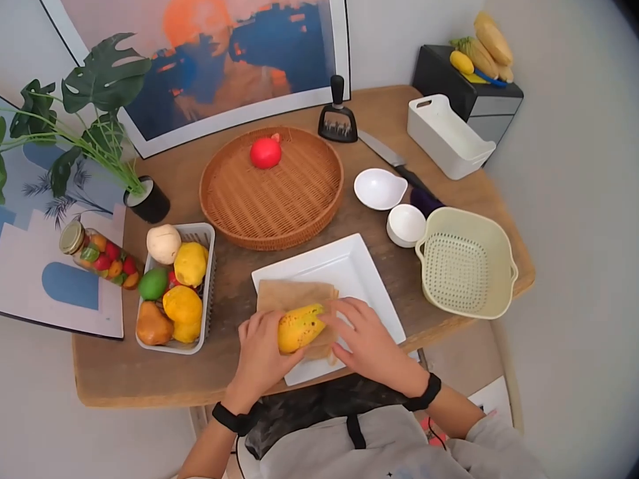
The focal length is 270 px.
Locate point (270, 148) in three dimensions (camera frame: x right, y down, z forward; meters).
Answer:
(-0.116, -0.225, 0.636)

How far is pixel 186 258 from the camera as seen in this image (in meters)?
0.456

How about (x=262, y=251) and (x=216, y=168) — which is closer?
(x=262, y=251)

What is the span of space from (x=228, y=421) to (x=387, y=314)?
0.338 metres

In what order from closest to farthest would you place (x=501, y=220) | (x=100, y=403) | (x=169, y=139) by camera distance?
1. (x=100, y=403)
2. (x=501, y=220)
3. (x=169, y=139)

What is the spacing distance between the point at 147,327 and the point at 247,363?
0.198 meters

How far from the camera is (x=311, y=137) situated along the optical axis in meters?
0.690

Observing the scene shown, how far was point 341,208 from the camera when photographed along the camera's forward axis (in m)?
0.614

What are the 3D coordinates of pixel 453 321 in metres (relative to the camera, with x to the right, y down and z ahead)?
(0.284, 0.164, 0.498)

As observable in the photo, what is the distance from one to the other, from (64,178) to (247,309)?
1.862ft

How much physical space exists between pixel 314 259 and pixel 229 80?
528mm

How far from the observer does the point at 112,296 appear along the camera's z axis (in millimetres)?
501

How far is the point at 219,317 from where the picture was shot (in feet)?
1.690

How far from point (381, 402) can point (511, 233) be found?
526 millimetres

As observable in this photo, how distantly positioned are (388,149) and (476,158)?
0.241 m

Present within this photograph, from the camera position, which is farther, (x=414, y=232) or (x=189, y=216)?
(x=189, y=216)

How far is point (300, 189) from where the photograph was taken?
2.086ft

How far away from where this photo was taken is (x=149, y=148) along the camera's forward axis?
2.287 feet

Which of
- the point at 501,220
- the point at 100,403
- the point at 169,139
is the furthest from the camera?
the point at 169,139

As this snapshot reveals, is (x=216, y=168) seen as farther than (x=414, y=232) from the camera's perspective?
Yes

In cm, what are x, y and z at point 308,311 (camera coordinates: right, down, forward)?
(-1.7, 12.1, 44.4)

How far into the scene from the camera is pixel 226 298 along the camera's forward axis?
0.534 meters

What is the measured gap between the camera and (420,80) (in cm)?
75.5
